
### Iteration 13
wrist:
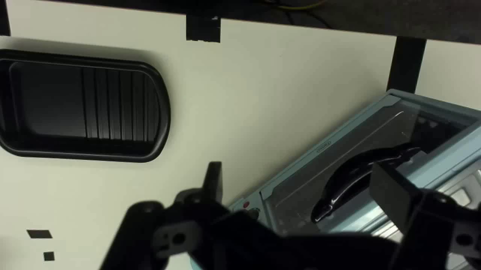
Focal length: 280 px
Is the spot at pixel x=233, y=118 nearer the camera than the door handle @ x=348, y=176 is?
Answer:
nope
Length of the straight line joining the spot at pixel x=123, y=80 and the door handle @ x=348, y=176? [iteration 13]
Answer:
~33.6 centimetres

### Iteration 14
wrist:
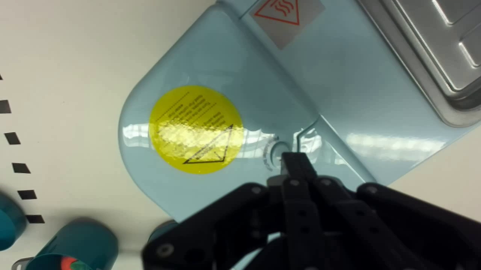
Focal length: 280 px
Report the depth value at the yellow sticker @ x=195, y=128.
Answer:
~18.8 centimetres
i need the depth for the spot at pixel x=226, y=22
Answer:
~16.2 centimetres
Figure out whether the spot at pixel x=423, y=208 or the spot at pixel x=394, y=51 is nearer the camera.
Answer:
the spot at pixel x=423, y=208
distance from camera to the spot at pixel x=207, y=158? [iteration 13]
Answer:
~46.6 centimetres
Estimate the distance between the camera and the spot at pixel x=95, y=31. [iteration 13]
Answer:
~39.4 centimetres
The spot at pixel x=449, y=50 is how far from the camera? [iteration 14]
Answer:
~17.8 centimetres
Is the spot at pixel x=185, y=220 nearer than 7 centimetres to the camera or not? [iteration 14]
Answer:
nope
